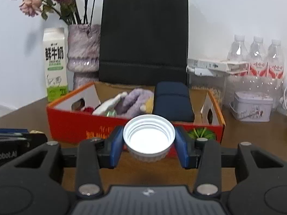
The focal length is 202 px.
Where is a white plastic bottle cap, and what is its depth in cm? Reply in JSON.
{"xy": [148, 136], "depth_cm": 14.0}
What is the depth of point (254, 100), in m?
0.472
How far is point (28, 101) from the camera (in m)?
0.847
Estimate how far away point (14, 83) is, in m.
0.852
